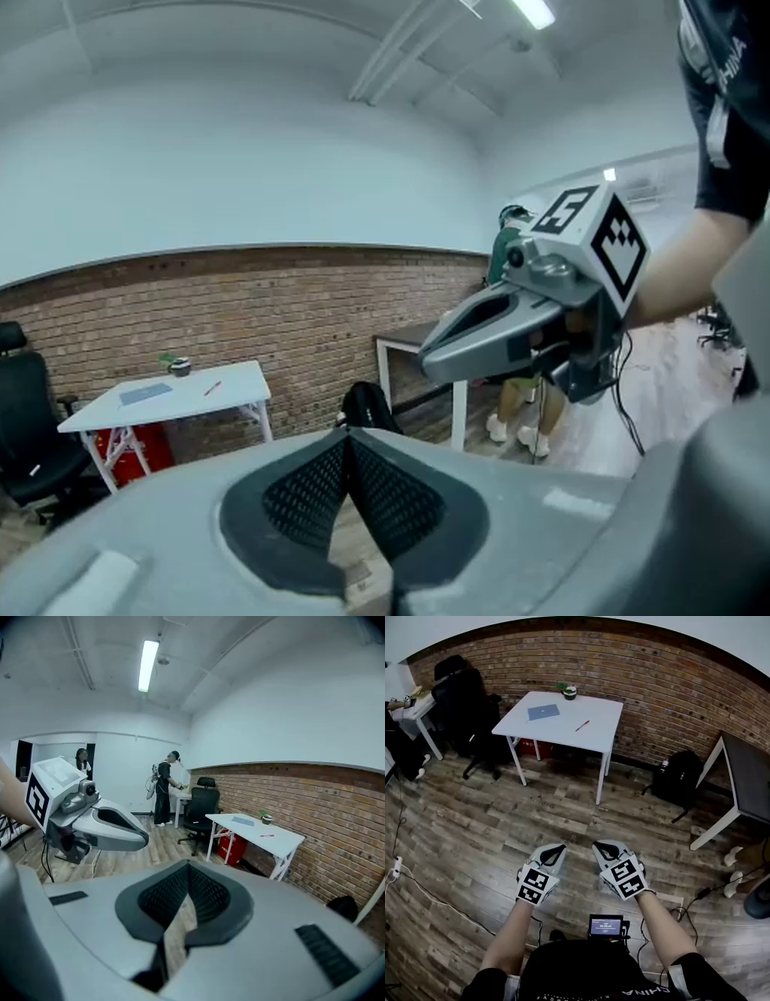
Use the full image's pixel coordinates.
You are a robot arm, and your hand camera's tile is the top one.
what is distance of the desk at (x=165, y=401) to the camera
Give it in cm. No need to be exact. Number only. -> 53
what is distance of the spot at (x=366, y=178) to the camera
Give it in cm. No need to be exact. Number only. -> 161
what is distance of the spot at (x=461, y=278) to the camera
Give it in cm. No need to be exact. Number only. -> 242
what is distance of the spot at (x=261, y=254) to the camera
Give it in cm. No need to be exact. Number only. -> 127
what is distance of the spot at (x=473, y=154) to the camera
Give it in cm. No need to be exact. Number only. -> 260
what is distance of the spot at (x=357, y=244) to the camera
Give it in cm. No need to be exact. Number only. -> 154
